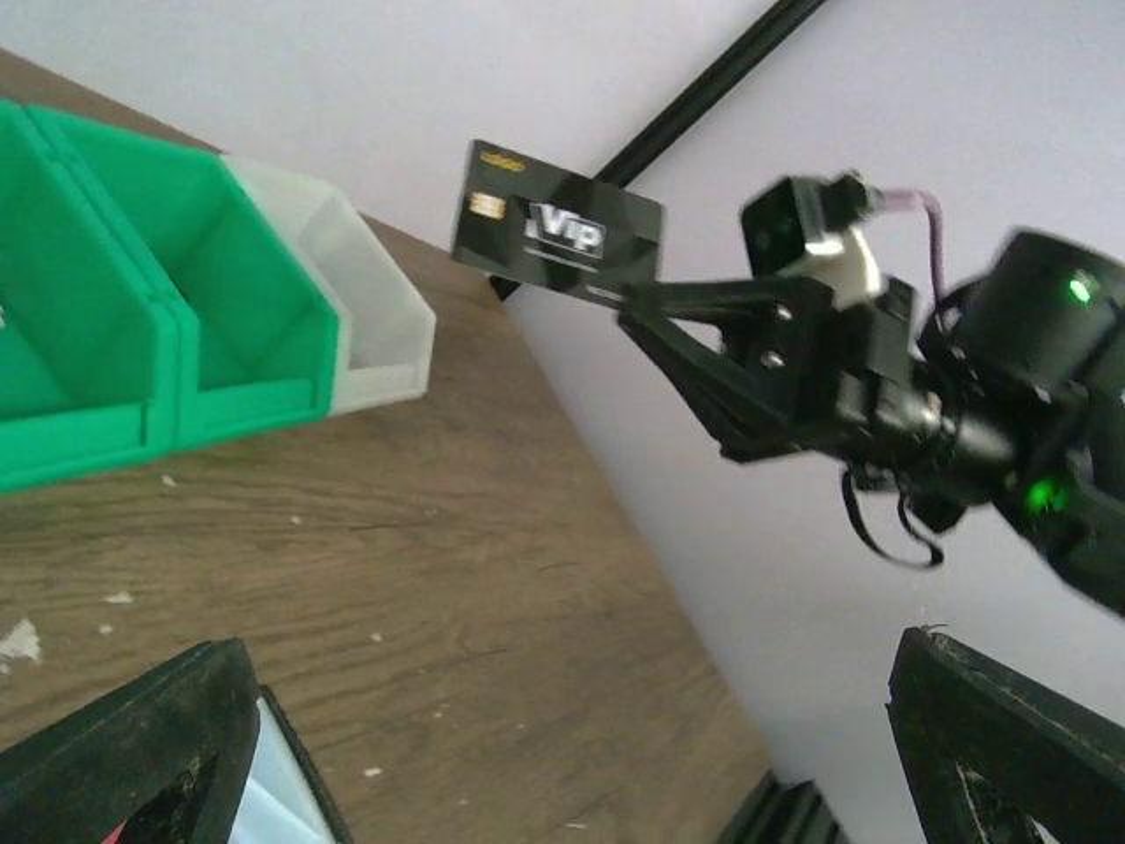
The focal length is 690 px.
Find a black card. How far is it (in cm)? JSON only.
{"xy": [556, 229], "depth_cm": 26.4}
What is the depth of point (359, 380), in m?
0.476
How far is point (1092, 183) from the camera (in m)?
0.661
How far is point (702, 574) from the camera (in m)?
0.812
